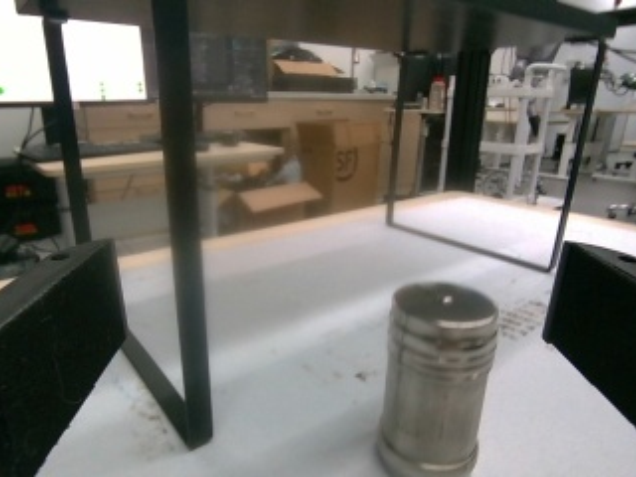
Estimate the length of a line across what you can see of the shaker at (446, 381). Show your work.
True span ≈ 3.8 cm
Endpoints: (385, 375), (486, 386)
Span in the image = √((486 − 385)² + (386 − 375)²) = 102 px
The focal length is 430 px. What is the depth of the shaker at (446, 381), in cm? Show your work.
Distance from the camera = focal length × true span ÷ span in the image = 430 × 3.8 ÷ 102 = 16.0 cm
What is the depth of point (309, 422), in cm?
21.7
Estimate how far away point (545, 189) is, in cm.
379.2
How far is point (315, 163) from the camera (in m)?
2.764
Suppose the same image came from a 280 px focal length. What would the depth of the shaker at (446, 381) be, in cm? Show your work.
Distance from the camera = focal length × true span ÷ span in the image = 280 × 3.8 ÷ 102 = 10.4 cm
